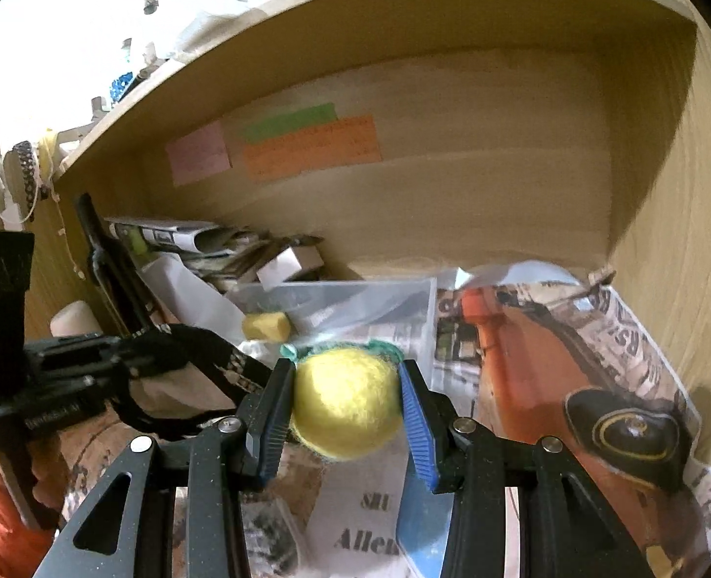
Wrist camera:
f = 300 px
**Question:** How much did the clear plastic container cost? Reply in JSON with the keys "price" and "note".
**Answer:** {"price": null, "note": "The photo doesn't show what the container cost."}

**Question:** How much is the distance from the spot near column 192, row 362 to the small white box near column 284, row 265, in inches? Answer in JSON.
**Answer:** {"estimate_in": 10.5}

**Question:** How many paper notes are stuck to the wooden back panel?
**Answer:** There are three paper notes on the back panel.

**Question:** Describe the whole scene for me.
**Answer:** A black gripper is holding a fuzzy yellow ball inside a wooden shelf or cabinet lined with newspaper. Behind the ball is a clear plastic container, with a stack of folded papers to the left and colored notes stuck to the back panel. Another dark mechanical device reaches in from the left side.

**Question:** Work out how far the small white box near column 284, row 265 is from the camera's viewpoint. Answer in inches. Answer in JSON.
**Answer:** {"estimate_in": 15.7}

